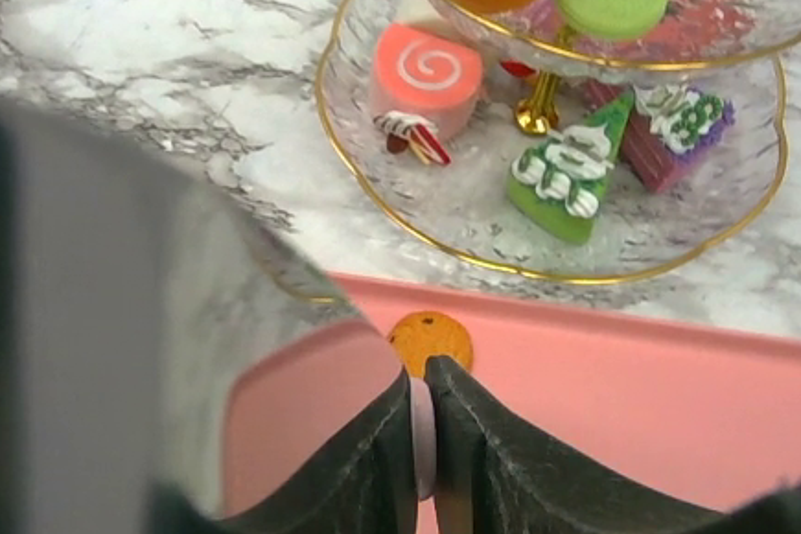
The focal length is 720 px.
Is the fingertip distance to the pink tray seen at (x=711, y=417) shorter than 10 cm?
No
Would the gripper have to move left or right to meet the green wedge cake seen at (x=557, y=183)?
That's right.
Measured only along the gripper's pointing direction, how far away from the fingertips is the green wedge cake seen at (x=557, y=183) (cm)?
Estimated 16.8 cm.
